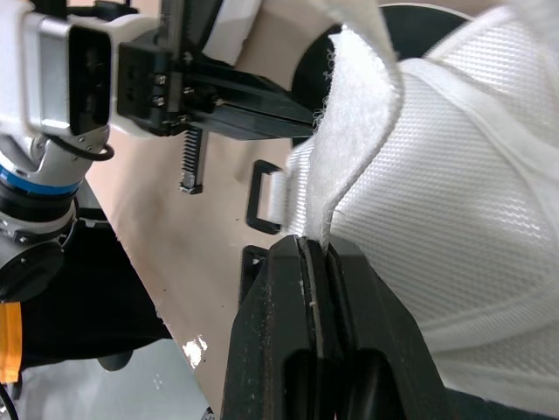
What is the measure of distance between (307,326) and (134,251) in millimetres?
313

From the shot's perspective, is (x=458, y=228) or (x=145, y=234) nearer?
(x=458, y=228)

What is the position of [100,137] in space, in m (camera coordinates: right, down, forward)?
(-0.127, -0.052, 0.238)

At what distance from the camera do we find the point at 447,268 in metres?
0.091

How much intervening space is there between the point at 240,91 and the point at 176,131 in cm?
4.6

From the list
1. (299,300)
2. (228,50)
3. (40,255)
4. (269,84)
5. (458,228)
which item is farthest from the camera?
(40,255)

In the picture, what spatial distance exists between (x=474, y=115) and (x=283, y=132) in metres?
0.077

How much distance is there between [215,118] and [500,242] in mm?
127

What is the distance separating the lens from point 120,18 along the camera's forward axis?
0.167 meters

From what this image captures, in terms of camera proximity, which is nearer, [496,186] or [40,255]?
[496,186]

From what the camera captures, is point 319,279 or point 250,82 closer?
point 319,279

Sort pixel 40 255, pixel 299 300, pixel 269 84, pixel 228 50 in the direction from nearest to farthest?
pixel 299 300
pixel 269 84
pixel 228 50
pixel 40 255

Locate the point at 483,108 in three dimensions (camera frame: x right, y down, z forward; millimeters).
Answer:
(63, -33, 105)

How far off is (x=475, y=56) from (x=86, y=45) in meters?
0.144

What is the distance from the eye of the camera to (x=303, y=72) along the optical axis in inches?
7.33

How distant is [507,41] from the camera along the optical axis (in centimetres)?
11.0

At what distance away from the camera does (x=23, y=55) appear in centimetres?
12.0

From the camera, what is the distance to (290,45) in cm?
21.3

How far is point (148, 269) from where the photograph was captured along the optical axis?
12.38 inches

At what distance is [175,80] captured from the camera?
159mm

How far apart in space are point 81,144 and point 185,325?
0.152 metres

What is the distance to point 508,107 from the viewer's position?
103 millimetres

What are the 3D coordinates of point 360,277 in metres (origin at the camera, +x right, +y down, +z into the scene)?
(0.016, 0.013, 0.069)
